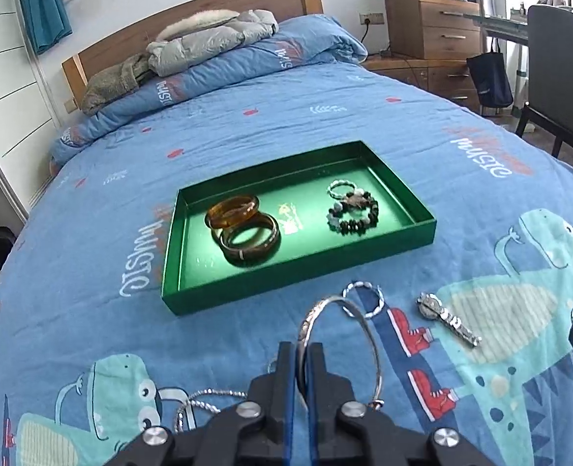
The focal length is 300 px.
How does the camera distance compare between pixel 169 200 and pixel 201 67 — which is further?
pixel 201 67

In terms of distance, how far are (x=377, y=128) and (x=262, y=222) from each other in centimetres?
34.9

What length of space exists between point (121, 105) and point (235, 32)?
0.595 metres

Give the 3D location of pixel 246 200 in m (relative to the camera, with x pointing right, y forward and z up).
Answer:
(-0.056, 0.418, 0.046)

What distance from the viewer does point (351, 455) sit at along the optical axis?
0.196ft

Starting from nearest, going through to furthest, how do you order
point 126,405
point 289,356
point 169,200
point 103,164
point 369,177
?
point 289,356 → point 126,405 → point 369,177 → point 169,200 → point 103,164

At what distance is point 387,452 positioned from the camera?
0.180ft

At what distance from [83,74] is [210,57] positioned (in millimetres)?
929

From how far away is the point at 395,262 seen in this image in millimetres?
303

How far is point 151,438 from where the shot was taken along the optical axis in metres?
0.060

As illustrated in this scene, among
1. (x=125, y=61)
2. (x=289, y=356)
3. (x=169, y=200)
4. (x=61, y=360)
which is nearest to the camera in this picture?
(x=289, y=356)

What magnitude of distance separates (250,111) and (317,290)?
68.5 centimetres

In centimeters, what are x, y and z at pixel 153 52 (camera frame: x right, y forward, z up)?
(-60.1, 109.2, 82.8)

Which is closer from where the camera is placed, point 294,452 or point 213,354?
point 294,452

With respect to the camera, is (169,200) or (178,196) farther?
(169,200)

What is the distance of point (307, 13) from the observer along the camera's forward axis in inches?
57.19

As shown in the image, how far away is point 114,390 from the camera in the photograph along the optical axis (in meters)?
0.254

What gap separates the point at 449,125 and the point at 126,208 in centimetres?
68.1

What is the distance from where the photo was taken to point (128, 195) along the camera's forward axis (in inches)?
22.68

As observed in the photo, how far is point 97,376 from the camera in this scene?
0.882 feet

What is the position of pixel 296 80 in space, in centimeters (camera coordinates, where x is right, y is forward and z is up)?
(3.2, 104.5, 58.2)

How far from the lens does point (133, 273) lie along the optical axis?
0.378m

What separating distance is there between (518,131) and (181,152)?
124.5 centimetres
